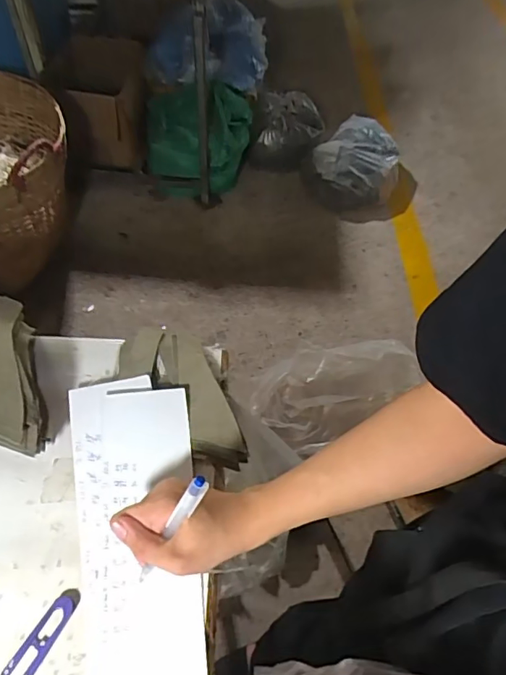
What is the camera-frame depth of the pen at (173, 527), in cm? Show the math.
Edge pixels: (204, 477), (140, 581)
True span parallel to the image plane ≈ 10.3 cm
Span in pixels = √((204 - 140)² + (581 - 477)²) = 122 px
Focal length ≈ 490 px
Distance from the camera = focal length · true span / span in pixels = 490 · 10.3 / 122 = 41.4 cm
